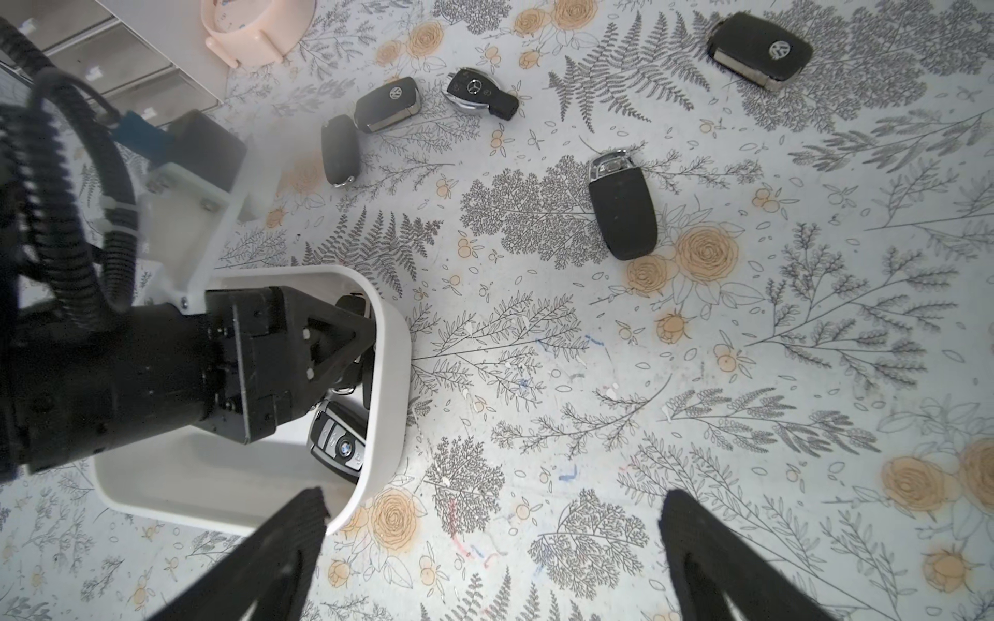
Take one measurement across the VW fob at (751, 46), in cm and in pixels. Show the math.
True size ≈ 6.8 cm
Edge pixels: (715, 26), (799, 72)
Size in the image = √((799 − 715)² + (72 − 26)²) = 96 px
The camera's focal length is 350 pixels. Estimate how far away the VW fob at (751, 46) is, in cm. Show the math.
Distance from the camera = focal length × true size / size in the image = 350 × 6.8 / 96 = 24.8 cm
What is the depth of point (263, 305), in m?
0.172
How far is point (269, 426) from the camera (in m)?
0.170
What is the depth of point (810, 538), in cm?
19.9
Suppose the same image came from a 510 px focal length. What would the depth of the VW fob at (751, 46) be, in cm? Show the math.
Distance from the camera = focal length × true size / size in the image = 510 × 6.8 / 96 = 36.1 cm
